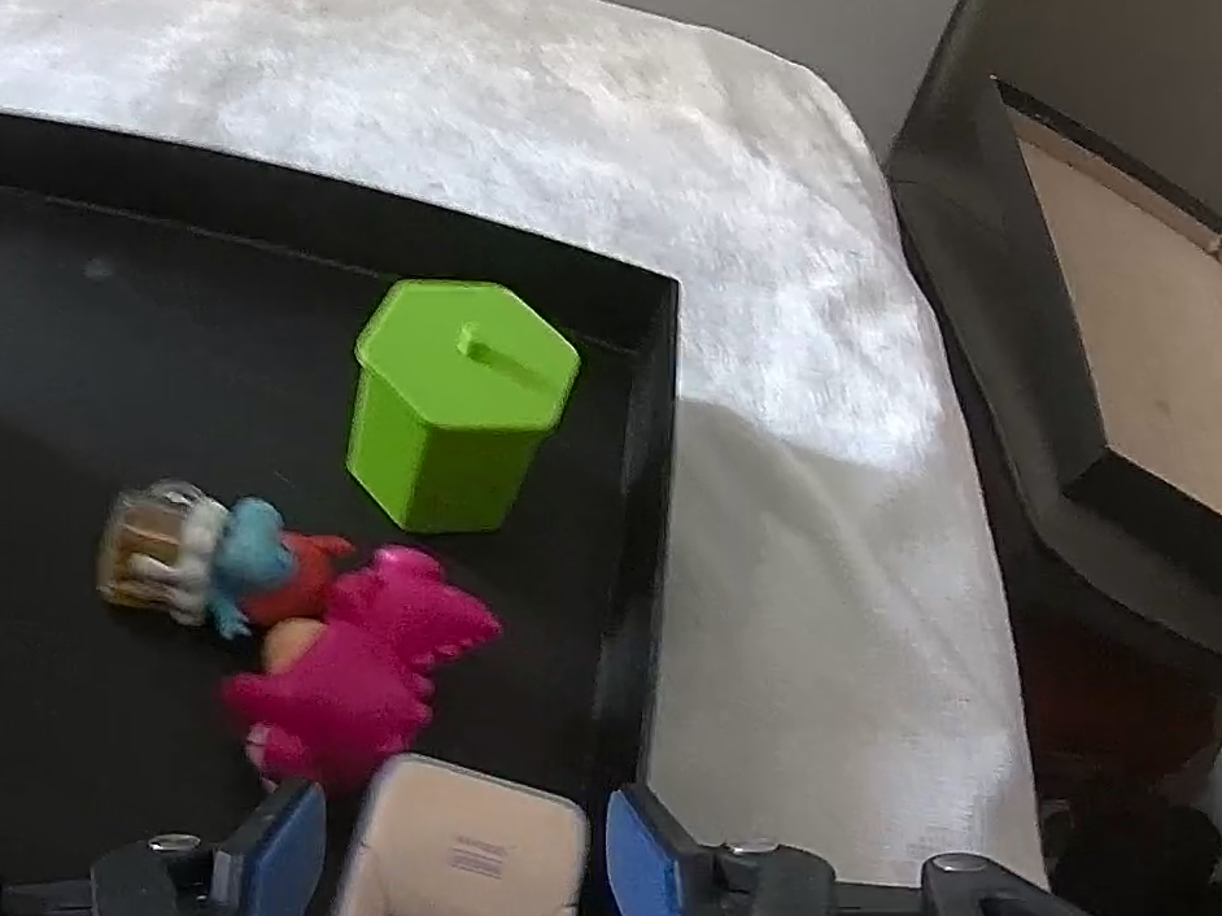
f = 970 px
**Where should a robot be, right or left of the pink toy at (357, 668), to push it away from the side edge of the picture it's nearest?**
left

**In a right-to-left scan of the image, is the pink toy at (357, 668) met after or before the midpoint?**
after

